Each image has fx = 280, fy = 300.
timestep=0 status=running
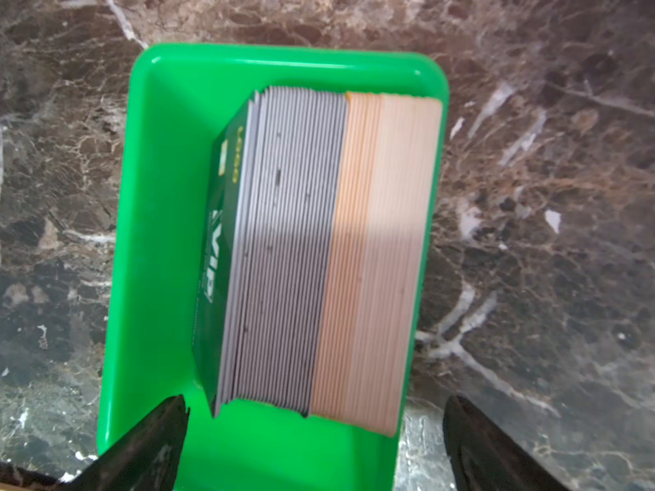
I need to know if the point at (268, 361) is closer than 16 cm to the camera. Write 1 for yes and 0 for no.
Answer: 1
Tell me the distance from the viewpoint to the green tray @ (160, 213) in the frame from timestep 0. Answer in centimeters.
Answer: 9.3 cm
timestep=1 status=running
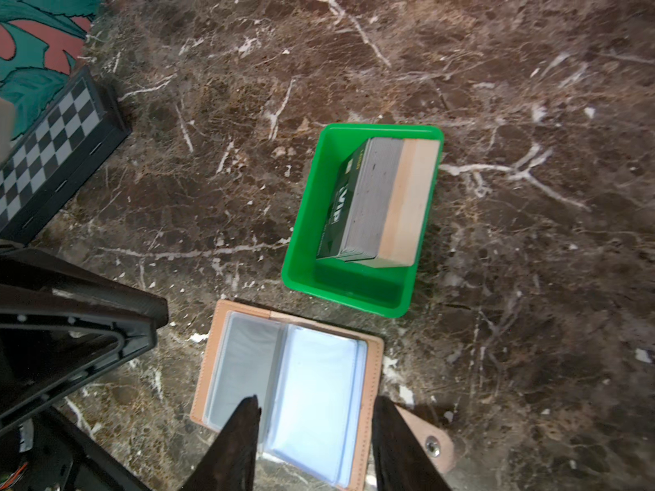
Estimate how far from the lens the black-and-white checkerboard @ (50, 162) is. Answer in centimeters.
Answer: 36.5 cm
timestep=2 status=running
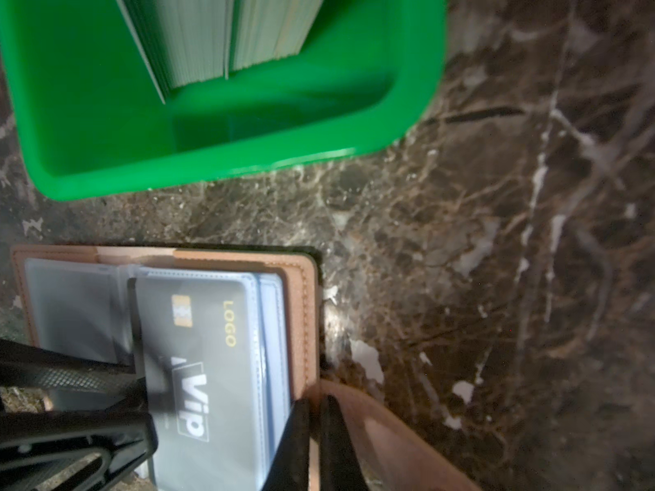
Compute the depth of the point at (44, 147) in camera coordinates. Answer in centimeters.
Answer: 6.5 cm
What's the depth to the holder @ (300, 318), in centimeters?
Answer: 8.9 cm
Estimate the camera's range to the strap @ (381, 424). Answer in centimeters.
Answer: 8.6 cm
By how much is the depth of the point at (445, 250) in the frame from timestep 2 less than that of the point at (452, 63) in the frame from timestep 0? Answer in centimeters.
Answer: 3.7 cm
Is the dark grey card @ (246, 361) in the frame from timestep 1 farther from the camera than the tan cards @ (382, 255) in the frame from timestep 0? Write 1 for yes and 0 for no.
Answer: 1
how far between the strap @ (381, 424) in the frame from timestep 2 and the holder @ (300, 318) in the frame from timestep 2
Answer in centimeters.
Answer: 4.0 cm
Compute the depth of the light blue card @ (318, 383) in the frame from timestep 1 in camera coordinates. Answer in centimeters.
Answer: 21.3 cm
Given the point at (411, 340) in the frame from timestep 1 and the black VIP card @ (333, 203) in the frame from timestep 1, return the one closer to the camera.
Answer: the point at (411, 340) in the frame from timestep 1
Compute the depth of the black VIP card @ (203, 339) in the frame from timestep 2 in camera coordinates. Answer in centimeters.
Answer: 9.6 cm
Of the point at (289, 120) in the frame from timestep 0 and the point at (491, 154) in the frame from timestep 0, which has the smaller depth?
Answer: the point at (289, 120) in the frame from timestep 0
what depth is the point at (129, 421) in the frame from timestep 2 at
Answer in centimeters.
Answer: 8.5 cm
